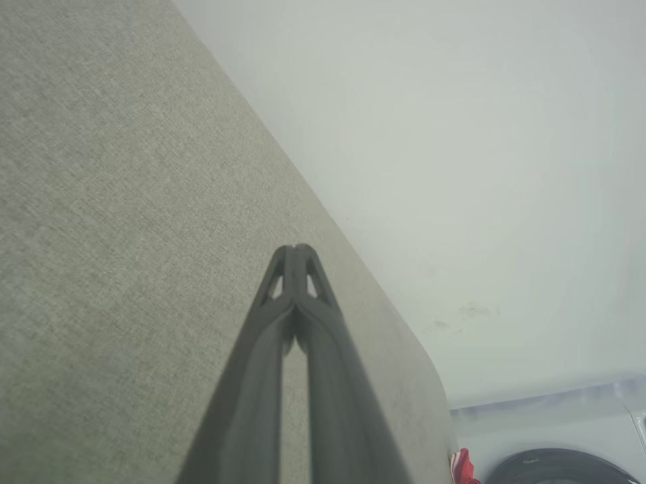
**distance camera pixel [124, 331]**
Approximately 15.4 cm.

**which of pixel [296, 21] and pixel [436, 156] does the camera see from farther away**
That's pixel [436, 156].

**How far away from the viewer does pixel [489, 223] sit?**
The camera is 69.6 cm from pixel [489, 223].

**Distance from camera: which is greater, pixel [611, 122] or pixel [37, 259]?**
Pixel [611, 122] is further.

